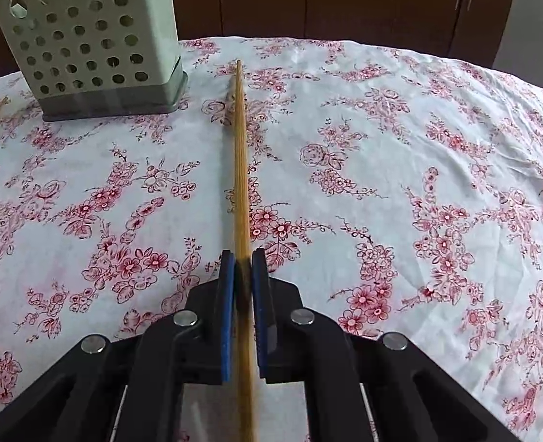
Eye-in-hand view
Q1. Can you tell how far point 127,360 is from the camera, in inches?
A1. As far as I can tell, point 127,360 is 2.7 inches from the camera.

Q2. Tell me the distance from the viewpoint to point 179,274. Give it in inches.
A2. From the viewpoint of this photo, point 179,274 is 5.2 inches away.

Q3. Would you say point 24,87 is behind point 300,426, depth-wise, from the camera's view? (yes/no)
A3. Yes.

Q4. Is point 214,359 more than 1 inch from where the picture was taken? (yes/no)
A4. Yes.

Q5. Tell me if point 12,335 is nearer to the camera than 7.3 inches. (yes/no)
A5. Yes.

Q6. does the camera sit more than 3 inches from point 31,79
(yes/no)
A6. Yes.

